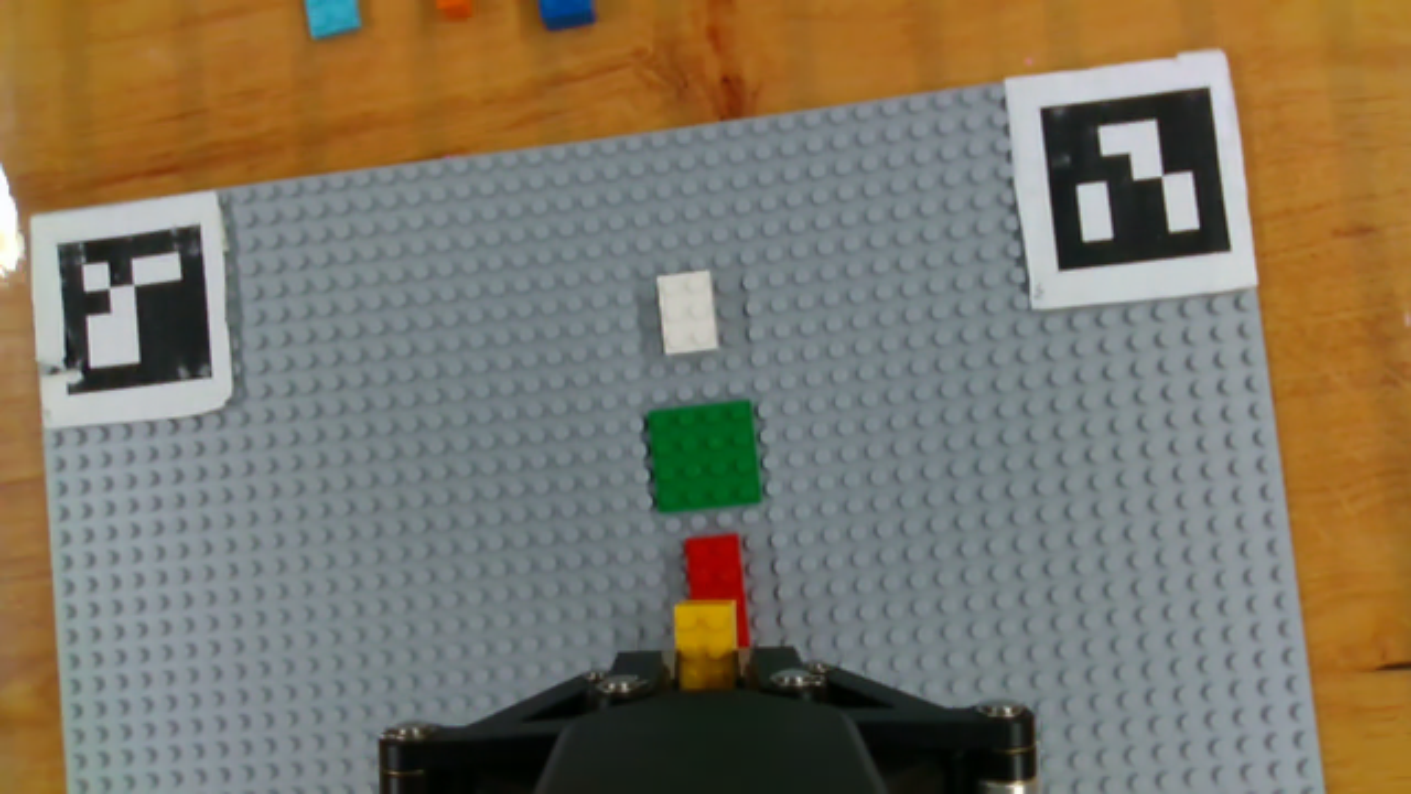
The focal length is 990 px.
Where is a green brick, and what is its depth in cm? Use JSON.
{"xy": [706, 459], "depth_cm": 30.0}
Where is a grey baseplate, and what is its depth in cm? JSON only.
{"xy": [397, 508], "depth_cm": 31.1}
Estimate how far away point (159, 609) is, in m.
0.315
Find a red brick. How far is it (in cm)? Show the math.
Position in the image: (713, 567)
Edges: (689, 593), (744, 588)
Size in pixels = sqrt((744 - 689)**2 + (593 - 588)**2) = 55 px
Actual size ~ 1.6 cm
Distance from the camera = focal length * actual size / size in pixels = 990 * 1.6 / 55 = 28.8 cm
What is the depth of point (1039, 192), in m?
0.298
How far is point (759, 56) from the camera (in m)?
0.311
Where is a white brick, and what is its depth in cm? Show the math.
Position in the image: (686, 314)
Edges: (682, 272), (691, 351)
Size in pixels = sqrt((691 - 682)**2 + (351 - 272)**2) = 80 px
Actual size ~ 2.4 cm
Distance from the camera = focal length * actual size / size in pixels = 990 * 2.4 / 80 = 29.7 cm
